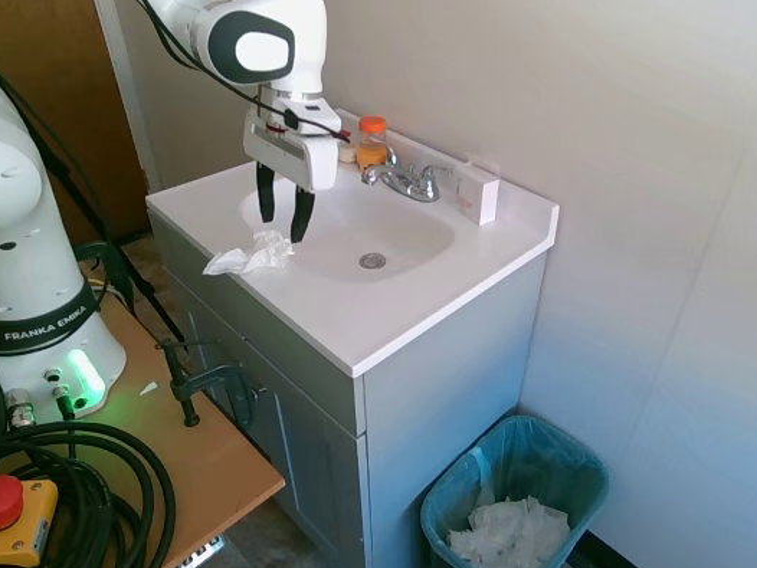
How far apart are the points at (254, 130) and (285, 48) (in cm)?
19.0
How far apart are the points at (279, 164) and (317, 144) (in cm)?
9.4
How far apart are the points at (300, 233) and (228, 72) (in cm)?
25.5
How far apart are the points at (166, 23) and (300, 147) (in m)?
0.220
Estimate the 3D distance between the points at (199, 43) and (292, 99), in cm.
13.2
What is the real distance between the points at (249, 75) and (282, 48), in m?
0.054
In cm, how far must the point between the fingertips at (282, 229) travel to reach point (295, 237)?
4.8
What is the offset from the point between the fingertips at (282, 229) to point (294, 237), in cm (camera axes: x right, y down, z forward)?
2.7, 1.5, -3.7
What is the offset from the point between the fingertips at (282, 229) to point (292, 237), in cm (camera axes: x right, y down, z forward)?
2.5, 1.5, -3.9
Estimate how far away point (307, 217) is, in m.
0.839
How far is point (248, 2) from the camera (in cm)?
68.4
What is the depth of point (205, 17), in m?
0.670
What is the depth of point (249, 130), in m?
0.863
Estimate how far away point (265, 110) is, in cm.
77.2
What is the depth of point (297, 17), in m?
0.717
